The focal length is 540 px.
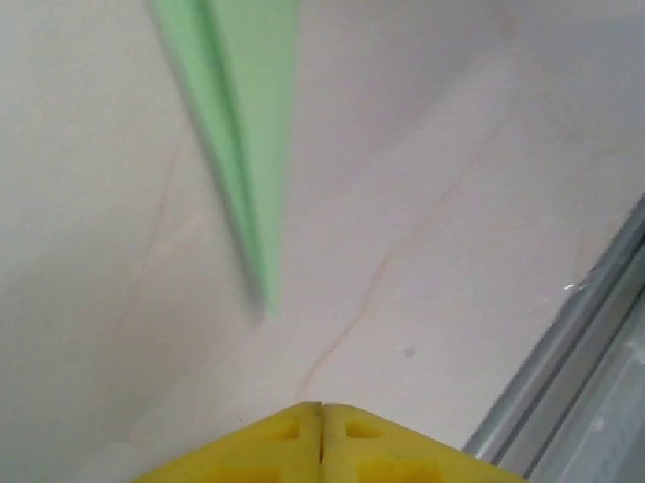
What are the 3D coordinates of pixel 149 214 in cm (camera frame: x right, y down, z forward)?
(-3.1, -0.5, 9.6)

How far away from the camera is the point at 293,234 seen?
0.119 m

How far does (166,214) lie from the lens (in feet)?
0.323

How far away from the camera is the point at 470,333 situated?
0.177 metres

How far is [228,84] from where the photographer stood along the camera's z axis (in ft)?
0.333

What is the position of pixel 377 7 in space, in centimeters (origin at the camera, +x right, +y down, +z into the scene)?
(1.3, -5.4, 12.3)

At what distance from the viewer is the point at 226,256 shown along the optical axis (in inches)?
4.28

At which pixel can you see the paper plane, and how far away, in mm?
(238, 96), 104 mm

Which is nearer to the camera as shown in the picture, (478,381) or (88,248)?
(88,248)

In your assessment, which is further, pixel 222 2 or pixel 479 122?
pixel 479 122

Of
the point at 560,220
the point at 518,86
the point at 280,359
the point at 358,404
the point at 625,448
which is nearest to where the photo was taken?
the point at 280,359

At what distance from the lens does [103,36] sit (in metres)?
0.085

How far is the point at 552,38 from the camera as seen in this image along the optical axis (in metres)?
0.178

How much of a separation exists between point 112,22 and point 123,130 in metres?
0.017

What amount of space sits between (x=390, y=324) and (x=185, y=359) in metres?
0.062

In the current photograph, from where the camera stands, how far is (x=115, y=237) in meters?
0.093

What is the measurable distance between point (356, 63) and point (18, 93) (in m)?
0.071
